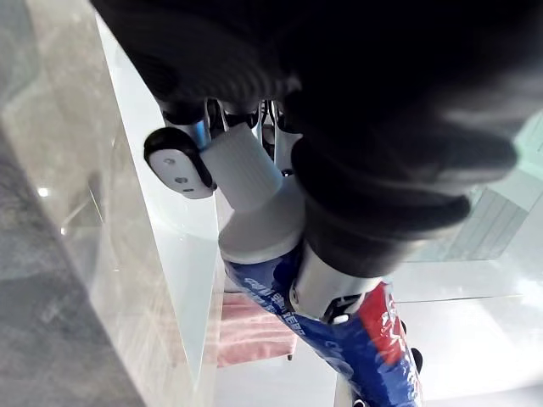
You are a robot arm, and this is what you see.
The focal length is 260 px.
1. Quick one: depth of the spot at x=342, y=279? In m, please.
0.080 meters.
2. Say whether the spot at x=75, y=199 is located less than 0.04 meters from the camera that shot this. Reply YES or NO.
NO.
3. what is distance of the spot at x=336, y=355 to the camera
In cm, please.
11.5 centimeters.
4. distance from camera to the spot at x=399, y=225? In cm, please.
6.6 centimeters.
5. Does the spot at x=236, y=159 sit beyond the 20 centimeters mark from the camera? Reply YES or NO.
NO.
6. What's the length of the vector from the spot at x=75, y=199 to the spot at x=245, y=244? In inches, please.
2.7 inches.
